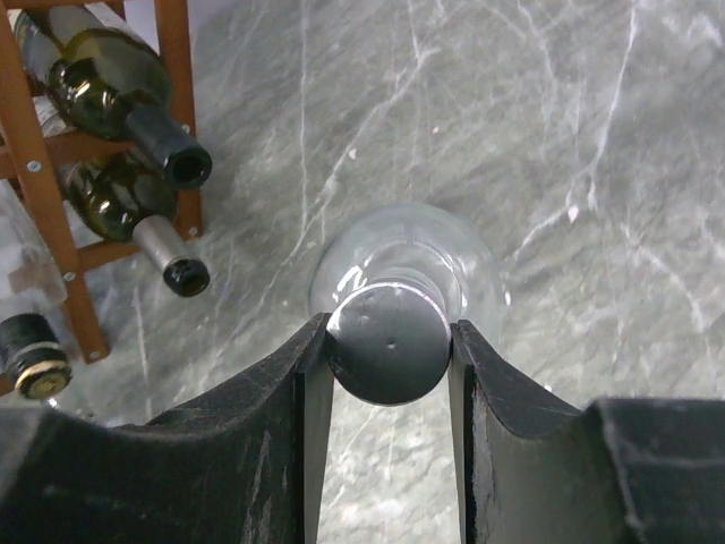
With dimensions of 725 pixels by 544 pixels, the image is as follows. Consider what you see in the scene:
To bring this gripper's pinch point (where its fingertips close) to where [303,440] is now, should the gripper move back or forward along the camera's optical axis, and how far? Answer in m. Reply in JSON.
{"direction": "back", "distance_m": 0.050}

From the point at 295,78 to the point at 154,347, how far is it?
0.288m

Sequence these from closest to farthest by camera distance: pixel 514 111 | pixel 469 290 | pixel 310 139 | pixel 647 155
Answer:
pixel 469 290
pixel 647 155
pixel 514 111
pixel 310 139

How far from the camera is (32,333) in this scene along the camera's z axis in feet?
1.042

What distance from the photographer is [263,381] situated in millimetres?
97

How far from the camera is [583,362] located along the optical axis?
30.7 cm

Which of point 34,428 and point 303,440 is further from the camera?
point 303,440

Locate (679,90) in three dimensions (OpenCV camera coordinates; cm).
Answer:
(22.1, -12.7, 31.8)

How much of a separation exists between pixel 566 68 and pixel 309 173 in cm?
23.1

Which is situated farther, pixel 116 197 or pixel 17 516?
pixel 116 197

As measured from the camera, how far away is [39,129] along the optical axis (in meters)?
0.344

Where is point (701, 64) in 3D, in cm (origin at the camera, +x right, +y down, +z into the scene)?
(23.6, -14.5, 31.5)

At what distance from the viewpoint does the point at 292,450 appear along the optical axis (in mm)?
94

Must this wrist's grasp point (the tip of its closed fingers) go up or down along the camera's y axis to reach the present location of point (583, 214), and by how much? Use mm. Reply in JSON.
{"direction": "up", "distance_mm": 58}

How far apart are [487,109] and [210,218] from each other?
0.279 meters

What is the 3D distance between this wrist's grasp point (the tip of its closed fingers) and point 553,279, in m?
0.217

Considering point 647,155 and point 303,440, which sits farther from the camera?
point 647,155

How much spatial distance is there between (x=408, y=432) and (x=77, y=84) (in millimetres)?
317

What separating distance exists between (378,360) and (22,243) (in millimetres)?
310

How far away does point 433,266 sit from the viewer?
0.628 feet

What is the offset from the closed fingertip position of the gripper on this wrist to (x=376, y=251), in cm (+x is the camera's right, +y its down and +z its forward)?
(-0.4, -2.6, 5.0)

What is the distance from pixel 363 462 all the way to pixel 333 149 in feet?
0.863

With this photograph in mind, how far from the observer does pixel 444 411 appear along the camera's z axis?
34.1 cm

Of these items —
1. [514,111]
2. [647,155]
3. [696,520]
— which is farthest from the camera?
[514,111]

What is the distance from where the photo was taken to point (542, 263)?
33.4 centimetres

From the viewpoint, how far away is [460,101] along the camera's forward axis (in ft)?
1.297

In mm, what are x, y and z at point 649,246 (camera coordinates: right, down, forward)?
(189, -17, 304)
